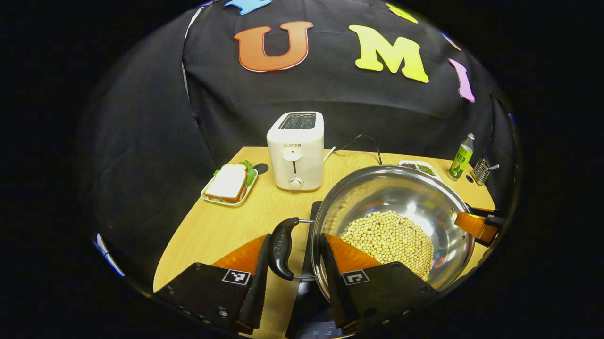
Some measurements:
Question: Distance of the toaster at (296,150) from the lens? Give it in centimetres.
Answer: 27.6 centimetres.

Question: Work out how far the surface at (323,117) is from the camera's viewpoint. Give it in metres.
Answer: 0.540 metres.

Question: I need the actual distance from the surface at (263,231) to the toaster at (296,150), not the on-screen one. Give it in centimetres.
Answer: 18.5 centimetres.

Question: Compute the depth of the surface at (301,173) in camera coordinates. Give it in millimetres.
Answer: 314 millimetres.

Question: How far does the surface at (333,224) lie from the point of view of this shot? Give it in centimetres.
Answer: 18.9 centimetres.

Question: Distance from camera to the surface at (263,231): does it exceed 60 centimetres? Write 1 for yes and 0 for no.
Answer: 0

